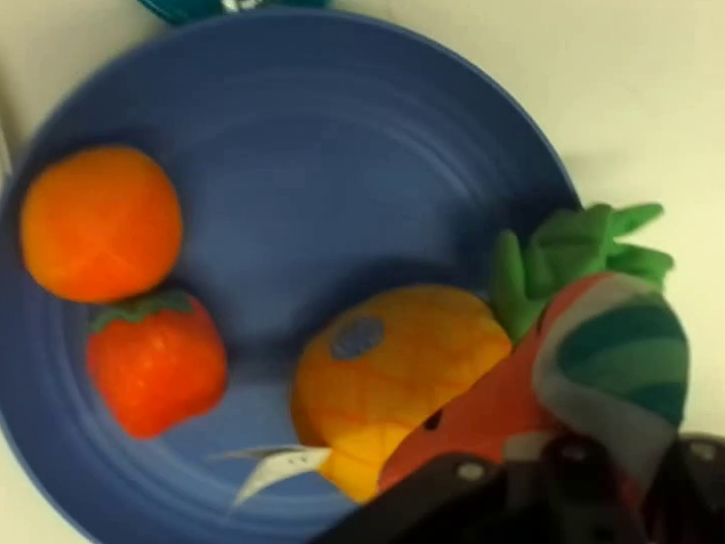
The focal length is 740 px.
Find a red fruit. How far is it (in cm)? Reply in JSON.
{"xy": [157, 371], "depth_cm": 28.1}
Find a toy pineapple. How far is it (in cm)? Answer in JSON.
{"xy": [389, 355], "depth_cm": 26.8}
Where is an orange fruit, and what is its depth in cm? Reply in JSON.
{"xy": [100, 225], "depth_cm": 25.7}
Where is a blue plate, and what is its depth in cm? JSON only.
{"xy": [288, 154], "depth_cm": 31.3}
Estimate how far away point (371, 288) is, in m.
0.339
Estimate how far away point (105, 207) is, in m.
0.258
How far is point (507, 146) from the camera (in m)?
0.306
